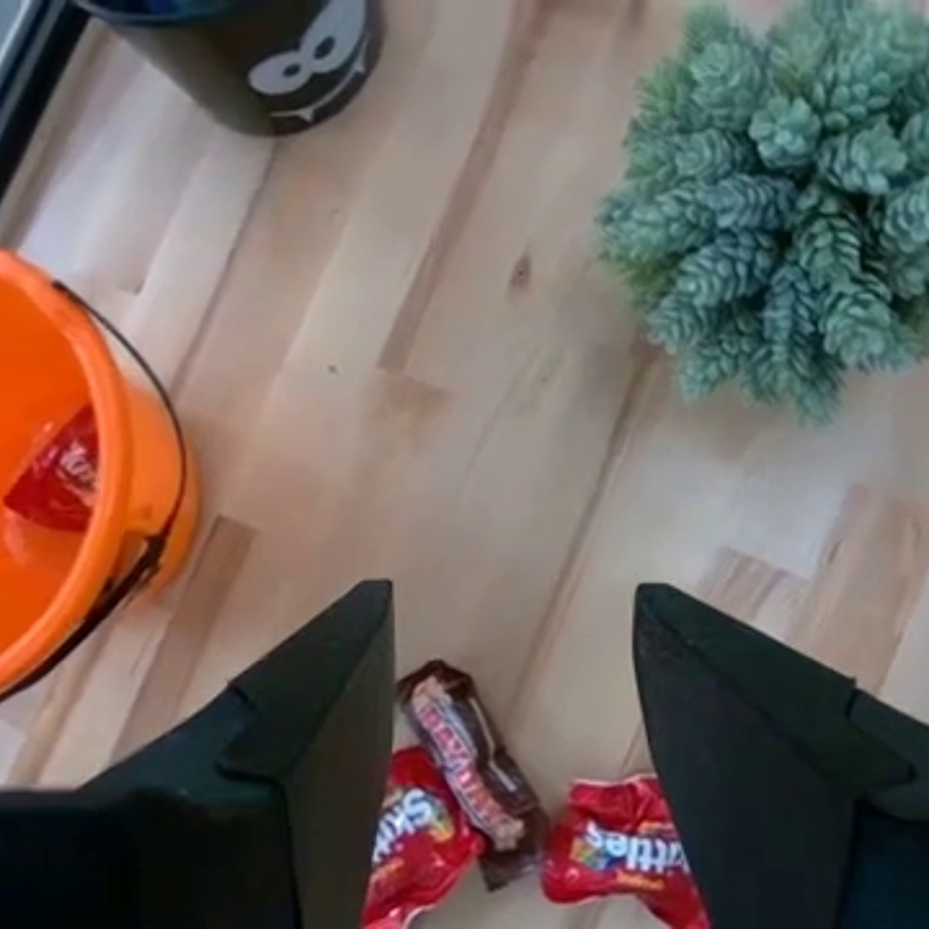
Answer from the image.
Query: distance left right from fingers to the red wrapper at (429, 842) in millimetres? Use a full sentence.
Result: To line the gripper up with the red wrapper at (429, 842), it needs to move 16 millimeters to the left.
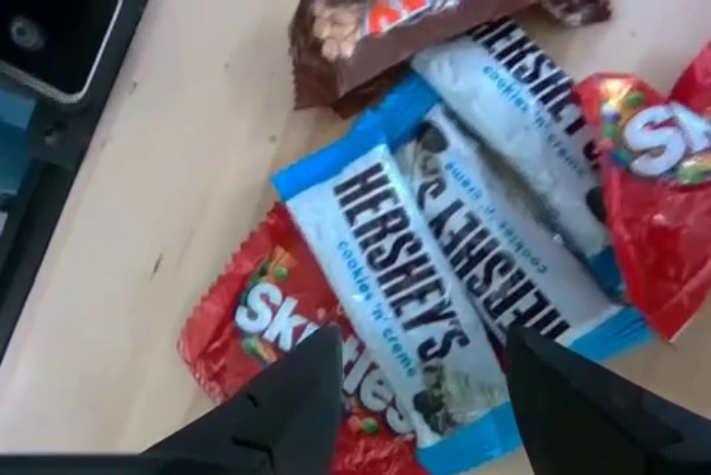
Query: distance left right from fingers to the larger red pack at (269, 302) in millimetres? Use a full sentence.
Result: To line the gripper up with the larger red pack at (269, 302), it needs to move 44 millimeters to the left.
